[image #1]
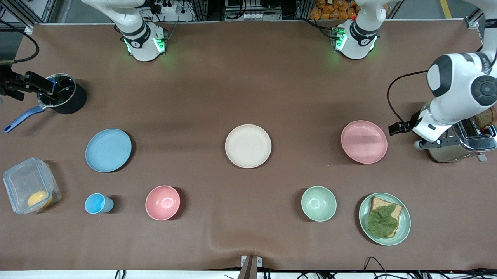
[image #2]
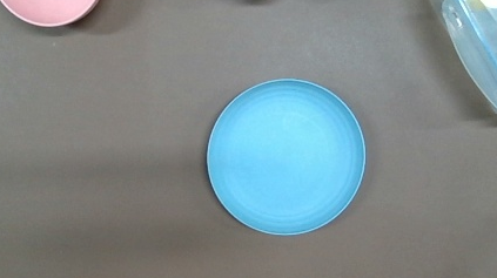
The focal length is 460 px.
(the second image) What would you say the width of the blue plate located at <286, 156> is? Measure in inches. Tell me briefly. Probably around 7.9in.
